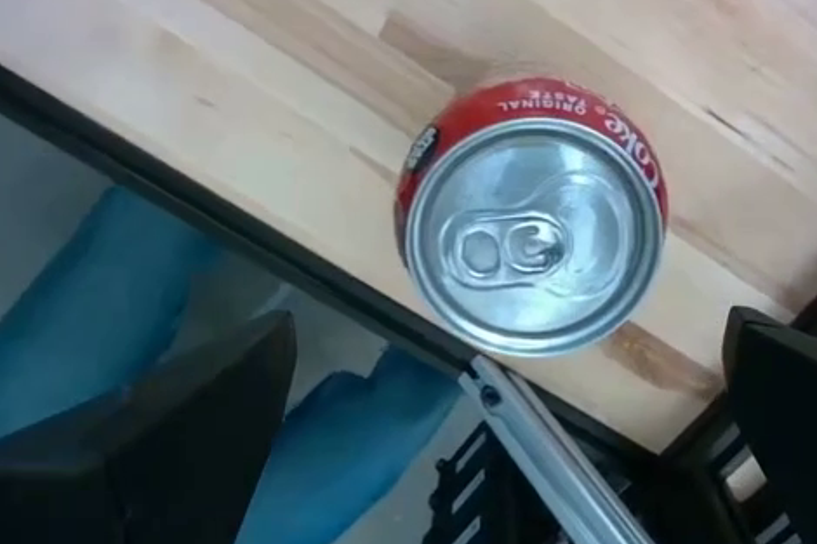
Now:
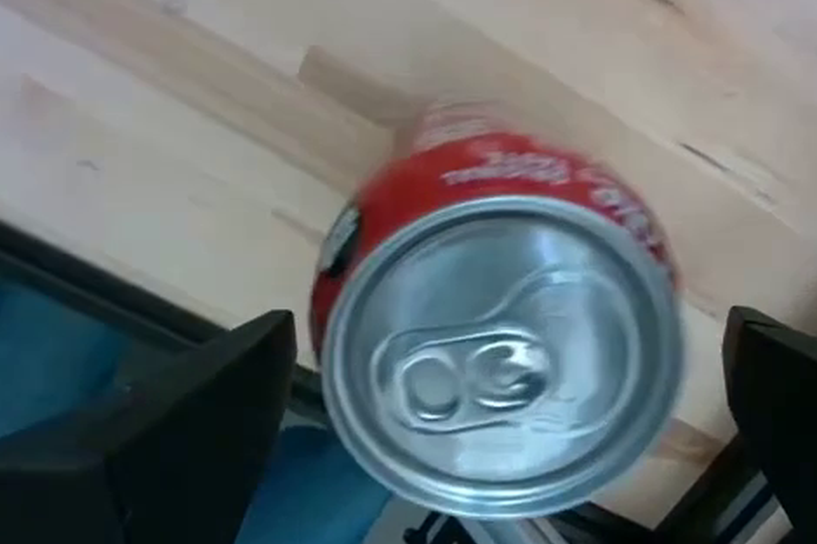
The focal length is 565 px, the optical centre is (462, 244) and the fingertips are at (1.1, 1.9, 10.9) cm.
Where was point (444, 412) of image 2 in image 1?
[487, 272]
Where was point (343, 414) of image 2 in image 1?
[418, 272]
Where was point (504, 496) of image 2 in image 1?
[525, 342]
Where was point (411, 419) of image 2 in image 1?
[464, 276]
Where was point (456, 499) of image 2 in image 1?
[490, 341]
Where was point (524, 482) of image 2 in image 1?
[540, 334]
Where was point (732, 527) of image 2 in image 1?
[723, 456]
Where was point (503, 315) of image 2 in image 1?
[533, 204]
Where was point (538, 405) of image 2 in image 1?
[553, 272]
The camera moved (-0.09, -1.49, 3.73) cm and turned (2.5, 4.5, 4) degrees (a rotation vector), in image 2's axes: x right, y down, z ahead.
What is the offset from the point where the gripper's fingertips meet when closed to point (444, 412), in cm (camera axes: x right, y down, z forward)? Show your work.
Match in image 1: (487, 272)
Lens distortion: small
Without the rotation = (487, 272) rotated by (-2.5, -4.5, -4) degrees = (445, 296)
Parallax in y = 296 − 412 = -116 px
Pixels from centre = 296 − 244 = 52 px
Depth = (focal length × move down − pixels from centre × move ahead) / parallax = (565 × (-1.49) − 52 × 3.73) / (-116) = (-841.85 − 193.96) / (-116) = -1035.81 / (-116) = 8.9 cm
Right of the camera = (x − centre x) × depth / focal length = (444 − 462) × 8.9 / 565 = -0.3 cm
Down from the camera = (y − centre y) × depth / focal length = (412 − 244) × 8.9 / 565 = 2.6 cm
From the fingertips = (right, down, depth) − fingertips = (-0.3, 2.6, 8.9) − (1.1, 1.9, 10.9) = (-1.4, 0.7, -2.0) cm
Between the fingers? yes
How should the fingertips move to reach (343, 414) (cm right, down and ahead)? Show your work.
Match in image 1: (418, 272)
Lens distortion: small
Without the rotation = (418, 272) rotated by (-2.5, -4.5, -4) degrees = (376, 302)
Parallax in y = 302 − 414 = -112 px
Pixels from centre = 302 − 244 = 58 px
Depth = (focal length × move down − pixels from centre × move ahead) / parallax = (565 × (-1.49) − 58 × 3.73) / (-112) = (-841.85 − 216.34) / (-112) = -1058.19 / (-112) = 9.4 cm
Right of the camera = (x − centre x) × depth / focal length = (343 − 462) × 9.4 / 565 = -2.0 cm
Down from the camera = (y − centre y) × depth / focal length = (414 − 244) × 9.4 / 565 = 2.8 cm
From the fingertips = (right, down, depth) − fingertips = (-2.0, 2.8, 9.4) − (1.1, 1.9, 10.9) = (-3.1, 0.9, -1.5) cm
Between the fingers? maybe
